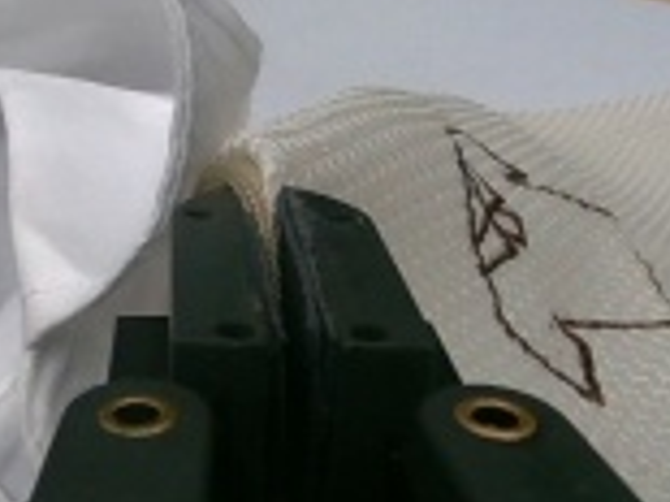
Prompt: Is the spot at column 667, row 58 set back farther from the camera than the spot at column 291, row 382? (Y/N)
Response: Y.

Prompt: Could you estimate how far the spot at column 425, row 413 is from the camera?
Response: 75 mm.

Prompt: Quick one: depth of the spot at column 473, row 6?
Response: 442 mm.

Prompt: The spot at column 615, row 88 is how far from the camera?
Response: 388 mm.

